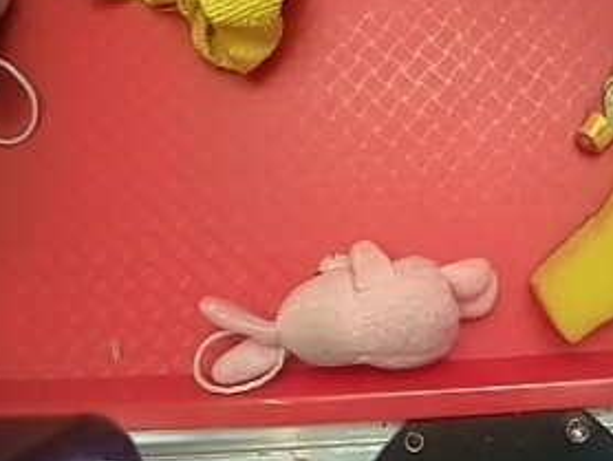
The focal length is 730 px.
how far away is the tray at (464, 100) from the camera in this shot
0.298 meters
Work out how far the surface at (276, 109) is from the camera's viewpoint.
0.308 meters
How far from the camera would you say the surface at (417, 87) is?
0.300 meters
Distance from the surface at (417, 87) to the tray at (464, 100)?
0.020 meters
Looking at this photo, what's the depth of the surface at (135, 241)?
0.315 meters
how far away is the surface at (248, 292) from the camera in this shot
0.308 meters
